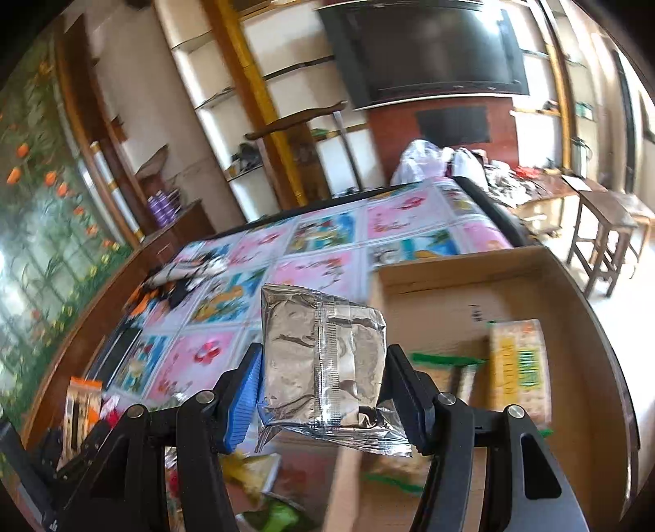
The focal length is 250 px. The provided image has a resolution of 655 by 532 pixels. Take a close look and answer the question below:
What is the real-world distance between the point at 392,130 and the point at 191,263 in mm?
1351

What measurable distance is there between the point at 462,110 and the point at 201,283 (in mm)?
1659

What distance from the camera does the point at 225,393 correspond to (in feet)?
0.256

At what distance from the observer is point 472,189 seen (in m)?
0.412

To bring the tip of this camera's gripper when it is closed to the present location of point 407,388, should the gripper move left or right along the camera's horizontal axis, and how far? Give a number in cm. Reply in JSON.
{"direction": "right", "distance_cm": 3.0}

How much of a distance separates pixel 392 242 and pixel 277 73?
4.548ft

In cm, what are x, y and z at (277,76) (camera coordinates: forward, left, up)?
(108.3, 26.5, 119.8)

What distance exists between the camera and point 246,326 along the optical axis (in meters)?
0.322

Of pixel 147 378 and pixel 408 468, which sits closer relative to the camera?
pixel 408 468

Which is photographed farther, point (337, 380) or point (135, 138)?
point (135, 138)

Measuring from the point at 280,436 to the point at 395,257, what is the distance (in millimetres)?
262

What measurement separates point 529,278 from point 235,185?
1.511 meters

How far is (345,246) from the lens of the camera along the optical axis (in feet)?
1.317

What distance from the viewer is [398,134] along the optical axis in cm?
126.9

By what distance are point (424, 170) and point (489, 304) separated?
1.150m

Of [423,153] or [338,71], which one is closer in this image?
[338,71]

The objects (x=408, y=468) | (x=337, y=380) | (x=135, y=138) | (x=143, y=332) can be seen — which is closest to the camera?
(x=337, y=380)

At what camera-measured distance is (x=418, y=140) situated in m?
1.237

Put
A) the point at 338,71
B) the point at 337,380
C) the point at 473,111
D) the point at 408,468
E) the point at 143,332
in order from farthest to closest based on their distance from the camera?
the point at 473,111, the point at 338,71, the point at 143,332, the point at 408,468, the point at 337,380

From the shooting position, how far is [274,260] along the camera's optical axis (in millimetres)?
438

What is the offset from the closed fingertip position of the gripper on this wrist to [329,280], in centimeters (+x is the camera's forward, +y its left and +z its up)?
(21.7, -0.7, 4.0)

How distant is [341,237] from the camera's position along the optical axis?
427 millimetres

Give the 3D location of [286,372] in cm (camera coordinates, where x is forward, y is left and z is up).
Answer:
(10.2, 1.6, -3.9)

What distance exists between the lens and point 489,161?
1.276m

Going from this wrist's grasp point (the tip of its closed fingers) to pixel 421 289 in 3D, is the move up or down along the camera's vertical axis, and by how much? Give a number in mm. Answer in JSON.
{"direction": "up", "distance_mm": 28}

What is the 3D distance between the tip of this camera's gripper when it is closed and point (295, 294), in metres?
0.034

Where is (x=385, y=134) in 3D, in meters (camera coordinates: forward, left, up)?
(1.281, -0.373, 0.883)
